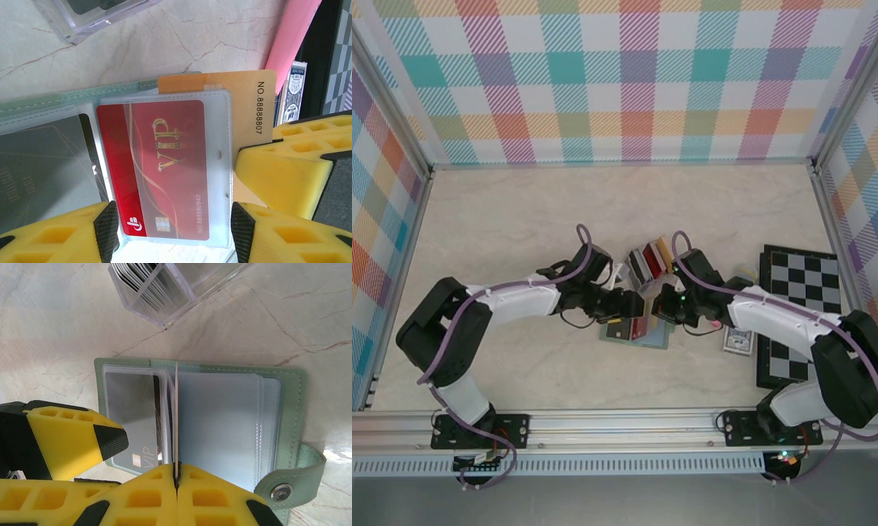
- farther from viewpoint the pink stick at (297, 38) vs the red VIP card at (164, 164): The pink stick
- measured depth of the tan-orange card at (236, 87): 9.7 cm
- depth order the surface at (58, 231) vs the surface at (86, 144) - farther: The surface at (86, 144)
